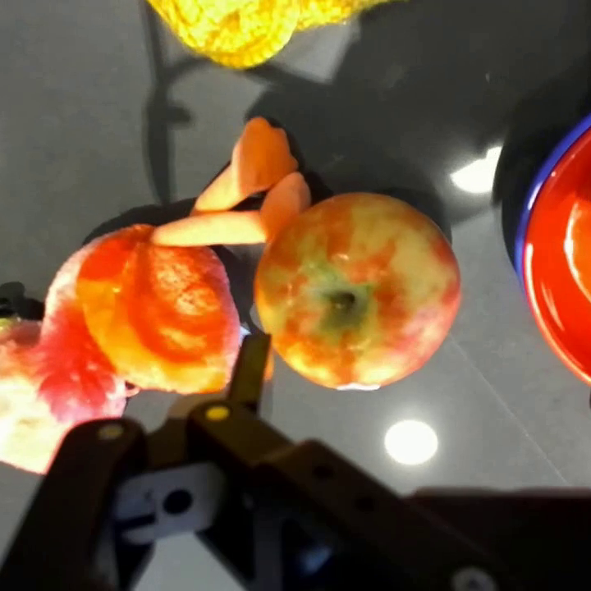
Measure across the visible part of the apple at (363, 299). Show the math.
Physical size ≈ 8.0 cm
Endpoints: (309, 209), (408, 373)
Size in the image = √((408 − 309)² + (373 − 209)²) = 192 px
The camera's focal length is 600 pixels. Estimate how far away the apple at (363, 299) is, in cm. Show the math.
Depth = focal length × physical size / size in the image = 600 × 8.0 / 192 = 25.0 cm
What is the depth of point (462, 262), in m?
0.31
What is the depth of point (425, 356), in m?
0.25
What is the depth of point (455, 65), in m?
0.27
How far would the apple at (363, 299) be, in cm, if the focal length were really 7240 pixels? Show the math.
Depth = focal length × physical size / size in the image = 7240 × 8.0 / 192 = 301.7 cm
